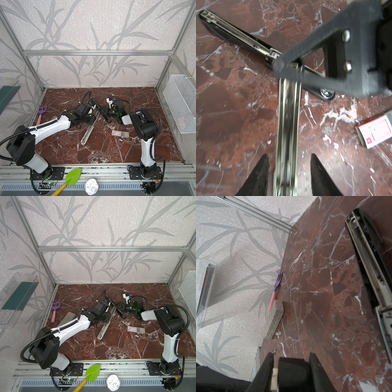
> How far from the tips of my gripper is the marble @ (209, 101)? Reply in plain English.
The marble @ (209, 101) lies roughly 7.1 in from the fingertips.
